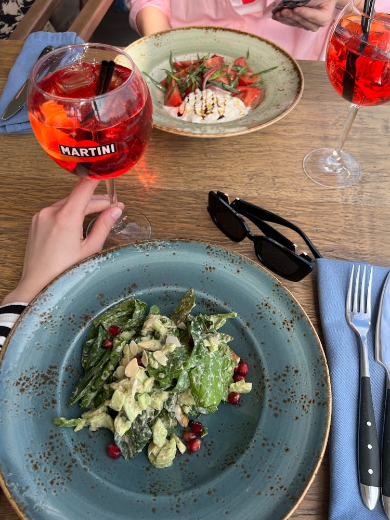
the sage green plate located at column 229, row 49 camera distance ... 0.795 m
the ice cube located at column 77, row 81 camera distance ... 0.555 m
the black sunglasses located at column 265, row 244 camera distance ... 0.600 m
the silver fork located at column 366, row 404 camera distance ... 0.502 m
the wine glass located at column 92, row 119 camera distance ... 0.513 m
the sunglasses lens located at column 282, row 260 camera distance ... 0.589 m
